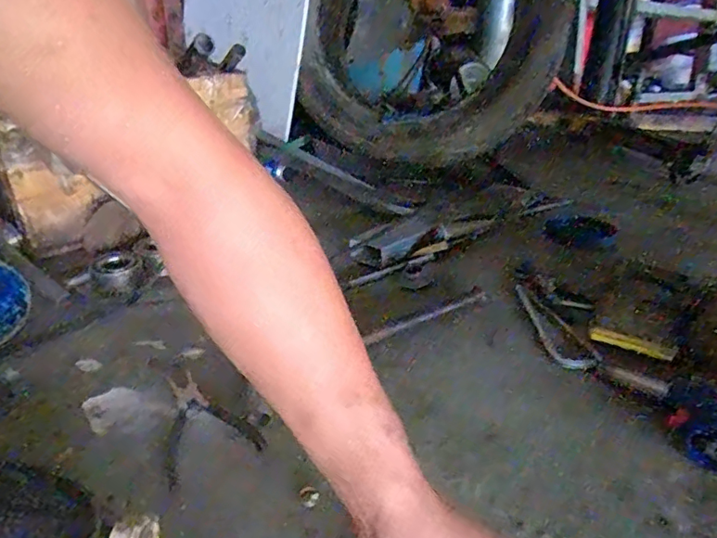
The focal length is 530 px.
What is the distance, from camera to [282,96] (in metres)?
1.24

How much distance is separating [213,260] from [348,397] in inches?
4.39

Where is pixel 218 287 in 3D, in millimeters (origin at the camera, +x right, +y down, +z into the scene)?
(-83, 11, 314)

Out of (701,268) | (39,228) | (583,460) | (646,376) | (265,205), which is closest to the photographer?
(265,205)

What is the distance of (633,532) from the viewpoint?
1.464 ft

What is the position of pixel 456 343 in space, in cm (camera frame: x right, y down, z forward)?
(12.5, 9.4, 66.8)

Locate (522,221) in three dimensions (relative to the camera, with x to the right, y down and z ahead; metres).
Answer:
(0.275, -0.080, 0.885)

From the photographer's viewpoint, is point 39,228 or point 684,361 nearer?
point 684,361

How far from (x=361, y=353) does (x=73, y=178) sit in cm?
74.8

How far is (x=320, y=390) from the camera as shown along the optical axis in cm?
30.4

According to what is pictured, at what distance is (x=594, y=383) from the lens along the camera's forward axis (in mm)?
588

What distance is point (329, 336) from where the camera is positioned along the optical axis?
30.4 cm

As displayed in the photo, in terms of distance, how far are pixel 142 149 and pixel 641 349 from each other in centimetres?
57.1

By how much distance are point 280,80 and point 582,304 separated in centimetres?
85.9

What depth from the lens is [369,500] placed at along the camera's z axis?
298 mm

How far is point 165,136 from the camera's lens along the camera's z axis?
0.932 ft

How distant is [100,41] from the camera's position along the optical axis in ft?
0.81

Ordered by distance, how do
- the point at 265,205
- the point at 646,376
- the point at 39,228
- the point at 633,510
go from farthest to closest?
the point at 39,228 → the point at 646,376 → the point at 633,510 → the point at 265,205

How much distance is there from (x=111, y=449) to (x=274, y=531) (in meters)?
0.20

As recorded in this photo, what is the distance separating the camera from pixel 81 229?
893 mm

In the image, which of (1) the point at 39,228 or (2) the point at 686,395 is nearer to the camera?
(2) the point at 686,395

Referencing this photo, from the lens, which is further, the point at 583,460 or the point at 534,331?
the point at 534,331

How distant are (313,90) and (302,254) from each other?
3.265 ft
